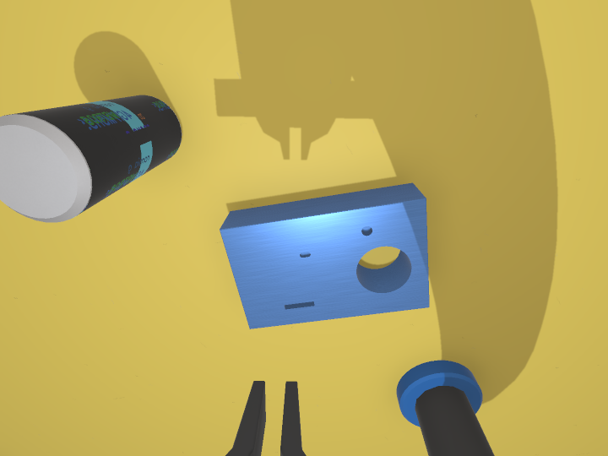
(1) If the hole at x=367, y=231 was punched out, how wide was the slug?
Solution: 0.9 cm
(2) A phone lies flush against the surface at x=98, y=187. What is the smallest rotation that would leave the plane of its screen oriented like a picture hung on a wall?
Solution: 0 deg
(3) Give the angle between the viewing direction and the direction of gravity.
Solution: 25 deg
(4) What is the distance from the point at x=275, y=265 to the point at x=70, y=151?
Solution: 16.8 cm
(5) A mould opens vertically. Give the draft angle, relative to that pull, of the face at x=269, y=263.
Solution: 90 deg
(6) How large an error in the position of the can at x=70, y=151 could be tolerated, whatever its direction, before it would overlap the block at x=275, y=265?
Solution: 6.6 cm
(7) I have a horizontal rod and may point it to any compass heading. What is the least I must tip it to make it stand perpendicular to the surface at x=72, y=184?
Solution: 90 deg
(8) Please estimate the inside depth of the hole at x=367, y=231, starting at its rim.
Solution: 0.8 cm
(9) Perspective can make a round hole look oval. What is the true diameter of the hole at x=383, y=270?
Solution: 4.6 cm
